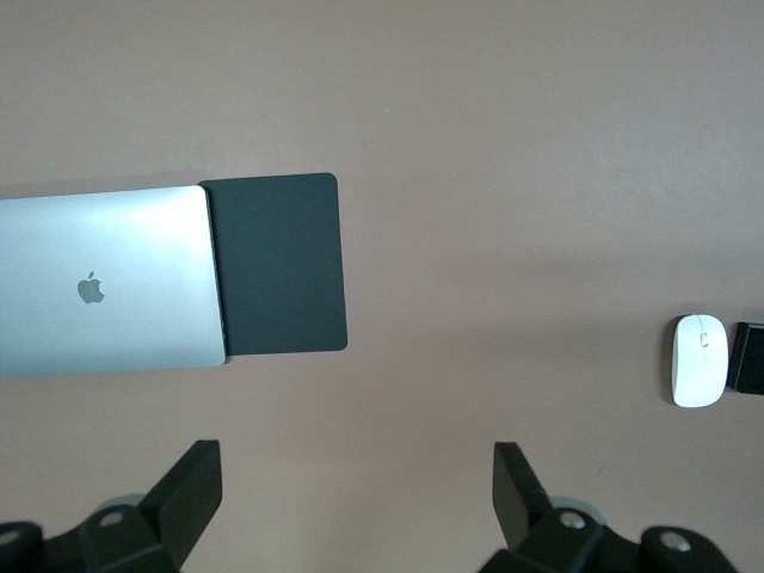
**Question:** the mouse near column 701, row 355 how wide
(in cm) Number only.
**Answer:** 6.0

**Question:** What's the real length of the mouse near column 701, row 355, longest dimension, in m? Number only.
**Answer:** 0.109

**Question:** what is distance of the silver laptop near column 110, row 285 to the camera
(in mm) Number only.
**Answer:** 537

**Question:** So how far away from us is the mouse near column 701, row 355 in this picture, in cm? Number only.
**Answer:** 52.6

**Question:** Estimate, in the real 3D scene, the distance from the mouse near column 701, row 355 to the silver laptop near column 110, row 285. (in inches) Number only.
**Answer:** 27.1

